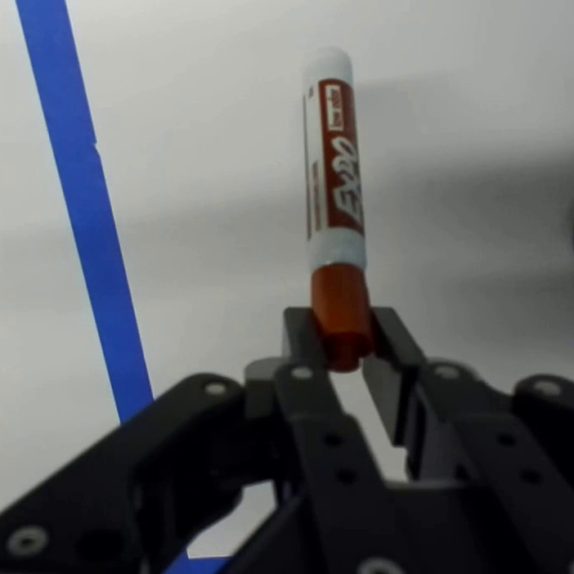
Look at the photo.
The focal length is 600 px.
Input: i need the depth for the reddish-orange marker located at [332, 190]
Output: roughly 182mm
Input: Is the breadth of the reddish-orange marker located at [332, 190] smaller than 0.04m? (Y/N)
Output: Y
